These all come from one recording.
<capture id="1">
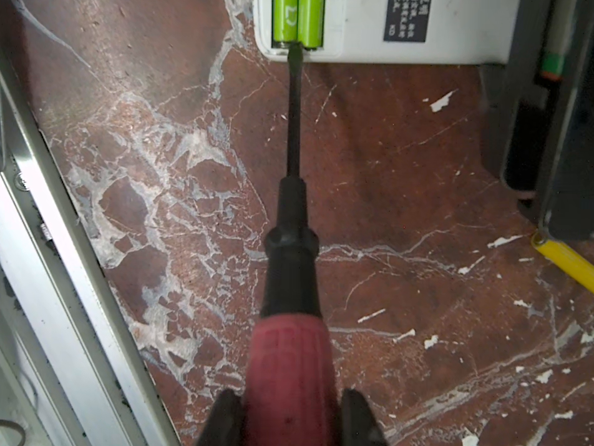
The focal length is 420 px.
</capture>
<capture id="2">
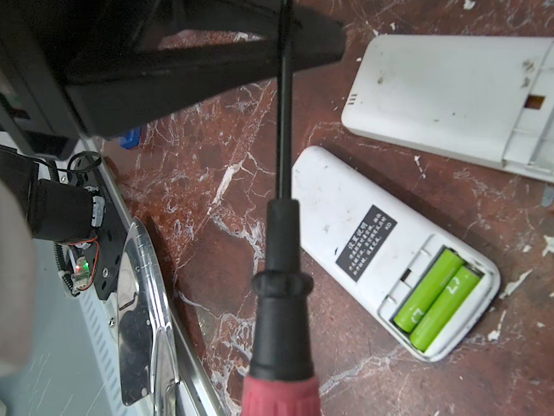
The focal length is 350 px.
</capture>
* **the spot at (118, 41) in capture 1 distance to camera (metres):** 0.18
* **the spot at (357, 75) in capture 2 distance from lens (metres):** 0.22
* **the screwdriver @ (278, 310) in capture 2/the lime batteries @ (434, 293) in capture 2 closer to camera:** screwdriver
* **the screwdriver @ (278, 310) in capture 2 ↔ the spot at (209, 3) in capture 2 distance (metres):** 0.10
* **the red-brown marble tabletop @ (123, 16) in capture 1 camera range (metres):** 0.17
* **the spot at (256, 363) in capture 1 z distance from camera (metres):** 0.09
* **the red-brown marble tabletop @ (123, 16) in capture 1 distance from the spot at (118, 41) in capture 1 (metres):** 0.01
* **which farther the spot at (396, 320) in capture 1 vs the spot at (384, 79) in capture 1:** spot at (396, 320) in capture 1
